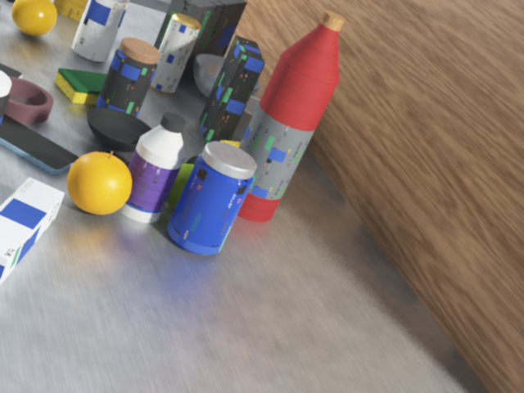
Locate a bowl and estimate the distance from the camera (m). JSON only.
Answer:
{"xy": [116, 128], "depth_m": 1.401}

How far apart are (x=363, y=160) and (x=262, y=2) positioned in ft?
1.866

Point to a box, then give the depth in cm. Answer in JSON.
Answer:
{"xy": [232, 90], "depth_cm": 147.1}

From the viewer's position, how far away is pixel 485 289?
1231mm

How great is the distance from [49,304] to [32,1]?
0.754 m

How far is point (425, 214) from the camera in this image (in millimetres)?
1366

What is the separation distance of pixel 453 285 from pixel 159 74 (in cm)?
64.2

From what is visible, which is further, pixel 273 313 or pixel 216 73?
pixel 216 73

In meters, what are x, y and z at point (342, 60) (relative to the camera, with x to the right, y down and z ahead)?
(0.142, -0.239, 1.636)

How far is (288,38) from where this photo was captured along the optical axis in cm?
182.1

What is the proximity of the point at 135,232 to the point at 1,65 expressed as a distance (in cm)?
42.7

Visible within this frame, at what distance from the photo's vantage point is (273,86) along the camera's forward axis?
127.1 cm

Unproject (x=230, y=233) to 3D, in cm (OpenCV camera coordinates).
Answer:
(-4.3, 5.1, 127.6)

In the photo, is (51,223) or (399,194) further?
(399,194)

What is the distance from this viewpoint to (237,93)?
1475 mm

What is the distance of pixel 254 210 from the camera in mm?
1329

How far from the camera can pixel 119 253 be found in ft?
3.657

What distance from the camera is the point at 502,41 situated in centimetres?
128.9
